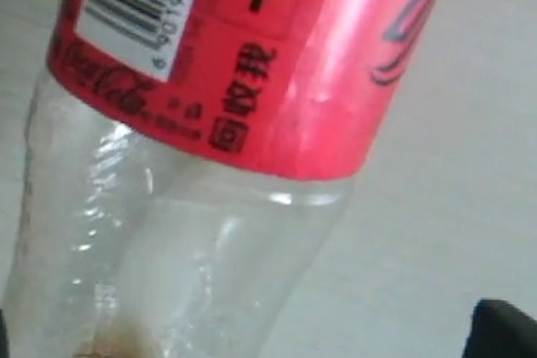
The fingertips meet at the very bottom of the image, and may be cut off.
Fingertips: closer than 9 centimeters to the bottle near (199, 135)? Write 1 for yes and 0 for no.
1
